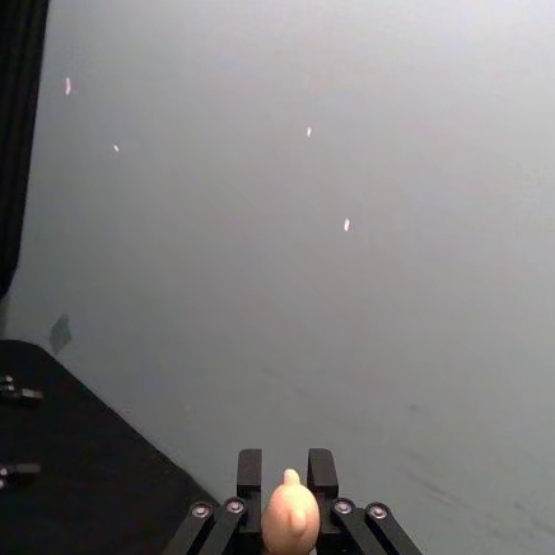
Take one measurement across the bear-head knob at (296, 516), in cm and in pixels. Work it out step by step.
Physical span ≈ 1.5 cm
Edges: (262, 516), (320, 516)
Apparent span = 320 − 262 = 58 px
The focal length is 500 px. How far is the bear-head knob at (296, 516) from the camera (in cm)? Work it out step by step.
Distance = focal length × physical span ÷ apparent span = 500 × 1.5 ÷ 58 = 12.9 cm
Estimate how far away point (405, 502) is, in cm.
46.5
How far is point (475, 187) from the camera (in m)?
0.428
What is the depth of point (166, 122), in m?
0.691
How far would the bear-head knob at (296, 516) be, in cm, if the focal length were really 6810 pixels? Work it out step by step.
Distance = focal length × physical span ÷ apparent span = 6810 × 1.5 ÷ 58 = 176.1 cm
